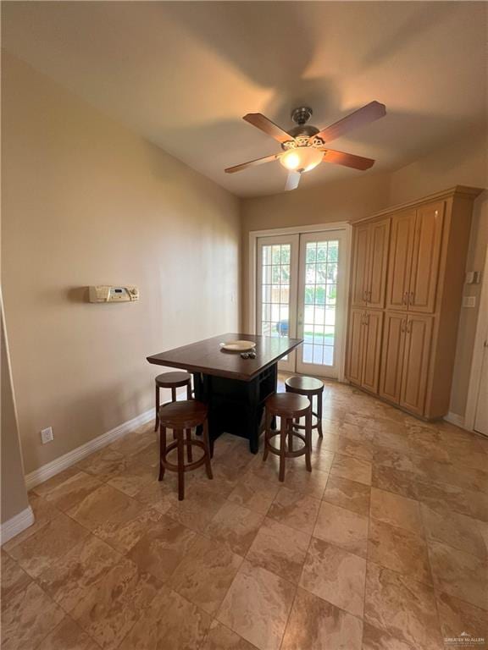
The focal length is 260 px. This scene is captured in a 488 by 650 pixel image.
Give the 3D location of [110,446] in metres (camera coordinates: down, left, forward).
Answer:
(1.09, 1.20, 2.34)

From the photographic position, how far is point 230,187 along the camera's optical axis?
12.4ft

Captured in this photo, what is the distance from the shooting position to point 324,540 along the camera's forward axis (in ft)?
4.80

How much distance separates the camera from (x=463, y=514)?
1.64 meters

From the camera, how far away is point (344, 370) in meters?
3.77

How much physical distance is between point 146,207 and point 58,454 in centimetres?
231

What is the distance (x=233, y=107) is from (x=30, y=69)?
1362 mm

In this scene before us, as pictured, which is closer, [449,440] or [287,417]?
[287,417]

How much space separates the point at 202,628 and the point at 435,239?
3224mm

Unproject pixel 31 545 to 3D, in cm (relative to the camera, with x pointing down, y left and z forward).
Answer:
(122, 117, 144)

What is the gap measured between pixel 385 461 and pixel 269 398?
1.08 m

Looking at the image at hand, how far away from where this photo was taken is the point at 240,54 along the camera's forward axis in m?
1.61

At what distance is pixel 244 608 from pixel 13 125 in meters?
2.96

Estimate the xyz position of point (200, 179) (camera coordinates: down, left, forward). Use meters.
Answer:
(-1.86, 0.56, 3.33)

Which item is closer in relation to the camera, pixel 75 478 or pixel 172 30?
pixel 172 30

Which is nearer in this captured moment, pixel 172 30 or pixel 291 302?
pixel 172 30

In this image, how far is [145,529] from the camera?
153 centimetres

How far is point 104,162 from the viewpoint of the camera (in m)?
2.21

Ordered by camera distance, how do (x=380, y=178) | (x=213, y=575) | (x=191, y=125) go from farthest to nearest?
(x=380, y=178)
(x=191, y=125)
(x=213, y=575)

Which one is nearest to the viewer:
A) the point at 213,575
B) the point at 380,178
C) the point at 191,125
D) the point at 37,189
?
the point at 213,575

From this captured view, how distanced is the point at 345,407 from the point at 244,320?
2.16 meters

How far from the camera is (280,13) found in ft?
4.50

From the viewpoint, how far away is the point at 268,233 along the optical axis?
4129mm
